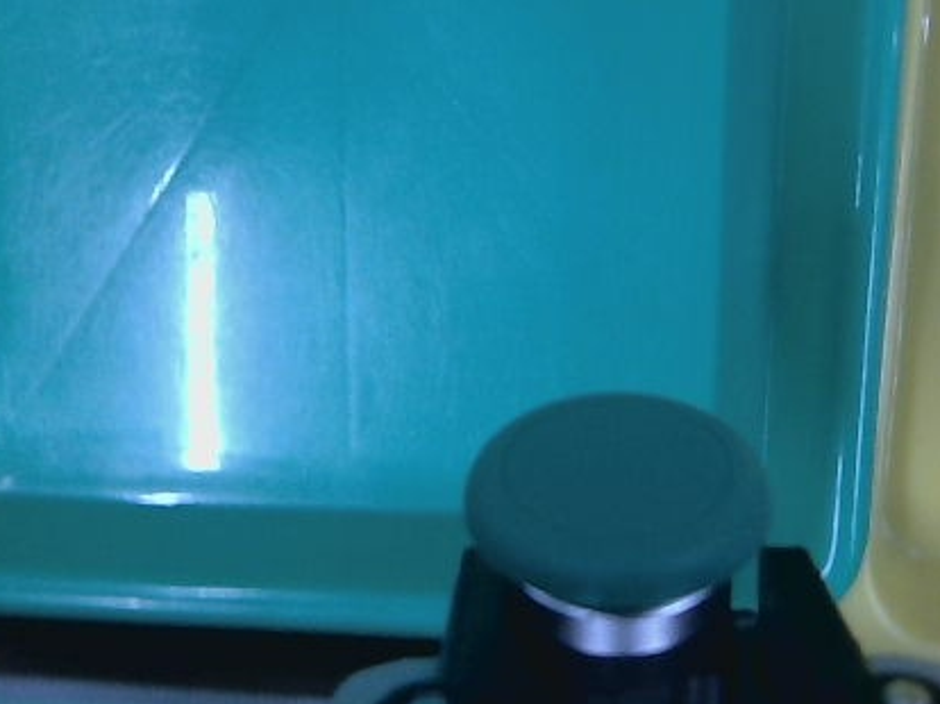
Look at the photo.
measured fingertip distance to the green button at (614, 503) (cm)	4
